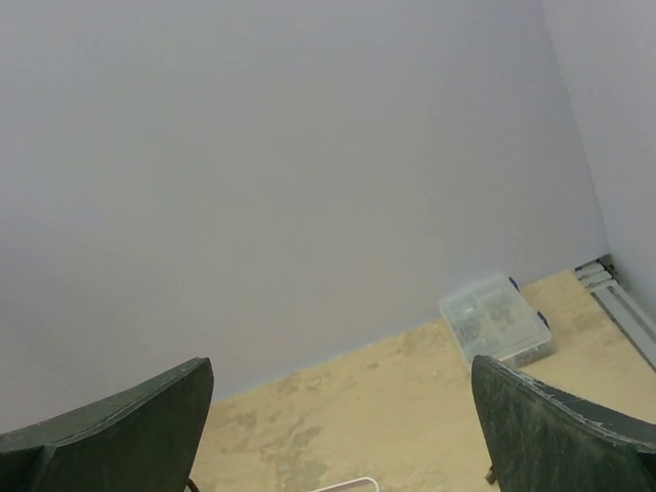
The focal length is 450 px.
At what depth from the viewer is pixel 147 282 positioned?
2.986ft

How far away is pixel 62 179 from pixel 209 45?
0.380 metres

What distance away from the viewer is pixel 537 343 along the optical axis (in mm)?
645

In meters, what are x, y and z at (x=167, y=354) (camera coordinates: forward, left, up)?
(0.972, 0.347, -0.235)

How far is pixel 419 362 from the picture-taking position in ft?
2.592

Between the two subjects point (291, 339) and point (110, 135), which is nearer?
point (110, 135)

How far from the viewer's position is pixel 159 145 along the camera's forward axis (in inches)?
30.66

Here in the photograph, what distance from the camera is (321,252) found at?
33.18 inches

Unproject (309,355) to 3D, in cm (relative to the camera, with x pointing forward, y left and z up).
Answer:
(95.2, 4.0, -23.4)

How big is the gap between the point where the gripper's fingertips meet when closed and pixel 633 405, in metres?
0.562

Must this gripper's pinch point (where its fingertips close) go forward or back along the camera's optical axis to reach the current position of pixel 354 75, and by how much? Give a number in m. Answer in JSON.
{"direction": "forward", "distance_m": 0.553}

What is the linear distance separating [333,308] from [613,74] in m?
0.602

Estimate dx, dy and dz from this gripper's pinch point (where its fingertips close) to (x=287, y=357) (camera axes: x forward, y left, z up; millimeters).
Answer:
(816, 90, -203)

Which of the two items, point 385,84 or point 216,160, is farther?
point 216,160

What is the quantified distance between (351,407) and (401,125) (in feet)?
1.616

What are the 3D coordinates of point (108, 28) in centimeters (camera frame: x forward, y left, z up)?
(70.3, 34.2, 33.9)

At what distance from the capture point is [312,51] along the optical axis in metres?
0.689

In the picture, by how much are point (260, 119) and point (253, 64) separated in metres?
0.086

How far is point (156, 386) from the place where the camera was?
105 mm

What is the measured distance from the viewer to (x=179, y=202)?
0.824 metres

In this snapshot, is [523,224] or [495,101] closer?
[495,101]

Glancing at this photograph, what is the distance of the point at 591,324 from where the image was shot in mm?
669

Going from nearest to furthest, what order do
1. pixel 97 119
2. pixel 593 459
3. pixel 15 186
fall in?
pixel 593 459 < pixel 97 119 < pixel 15 186

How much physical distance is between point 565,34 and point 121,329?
98.0 centimetres

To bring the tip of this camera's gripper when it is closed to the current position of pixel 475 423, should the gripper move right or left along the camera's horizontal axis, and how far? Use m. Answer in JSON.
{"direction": "right", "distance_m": 0.208}

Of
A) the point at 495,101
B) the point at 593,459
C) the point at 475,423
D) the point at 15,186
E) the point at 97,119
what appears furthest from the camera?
the point at 15,186

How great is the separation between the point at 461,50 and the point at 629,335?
19.35 inches
